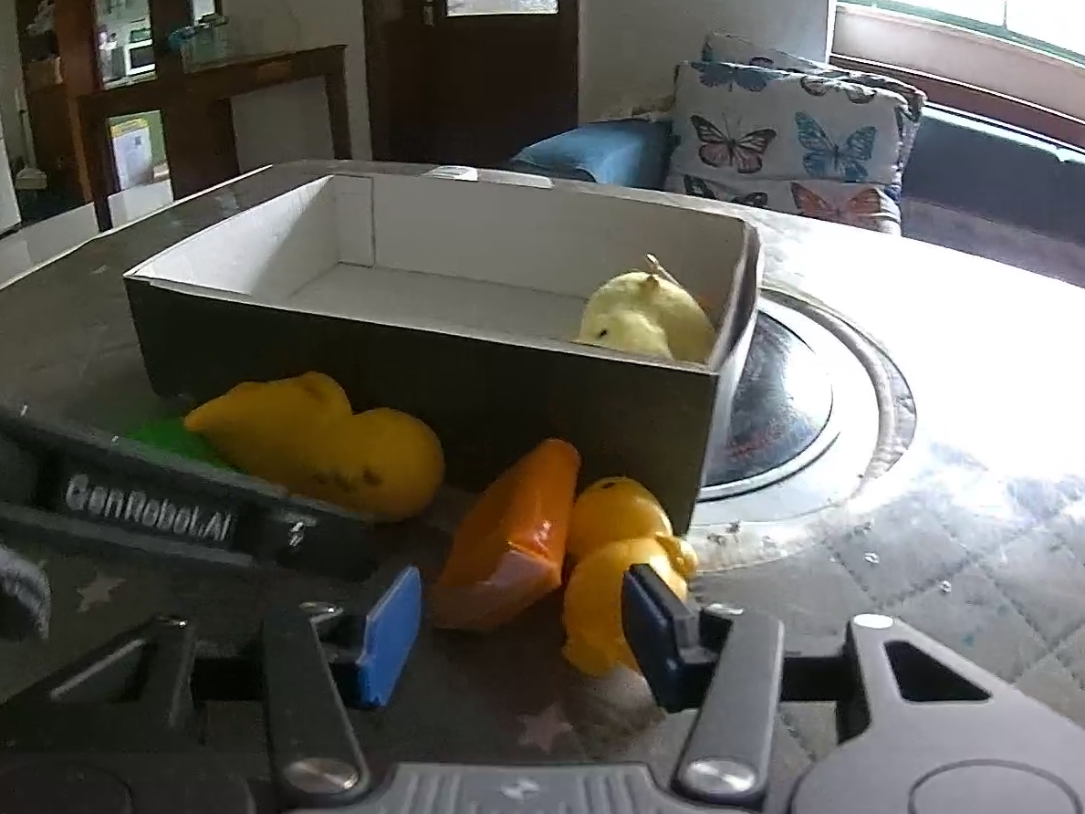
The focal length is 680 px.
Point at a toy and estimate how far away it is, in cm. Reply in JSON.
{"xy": [507, 549], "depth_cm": 18.1}
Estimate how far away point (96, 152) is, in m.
2.28
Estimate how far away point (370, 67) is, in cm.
231.8
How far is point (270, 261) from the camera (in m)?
0.39
